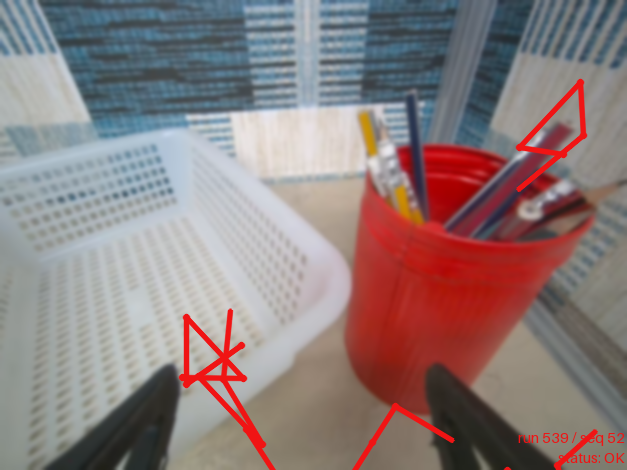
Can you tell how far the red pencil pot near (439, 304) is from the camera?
13.8 cm
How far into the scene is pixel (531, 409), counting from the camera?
22.5 cm
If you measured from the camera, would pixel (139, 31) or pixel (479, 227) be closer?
pixel (479, 227)
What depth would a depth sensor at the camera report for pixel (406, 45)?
41.3 cm
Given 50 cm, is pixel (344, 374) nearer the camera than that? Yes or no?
yes
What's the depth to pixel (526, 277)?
12.3 cm
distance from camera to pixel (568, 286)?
30.0 cm
